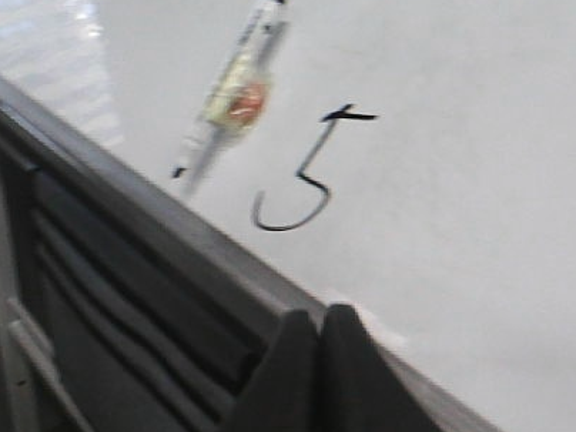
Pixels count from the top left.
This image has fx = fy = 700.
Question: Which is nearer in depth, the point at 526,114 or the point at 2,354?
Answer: point at 526,114

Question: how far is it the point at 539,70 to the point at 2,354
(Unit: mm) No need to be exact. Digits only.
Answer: 1021

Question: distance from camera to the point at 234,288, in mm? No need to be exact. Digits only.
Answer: 386

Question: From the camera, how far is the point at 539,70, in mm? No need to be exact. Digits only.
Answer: 323

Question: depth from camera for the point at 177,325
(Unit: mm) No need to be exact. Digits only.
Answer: 566

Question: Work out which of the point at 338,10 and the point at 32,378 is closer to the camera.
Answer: point at 338,10

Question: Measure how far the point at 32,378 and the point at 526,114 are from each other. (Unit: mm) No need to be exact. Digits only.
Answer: 1042

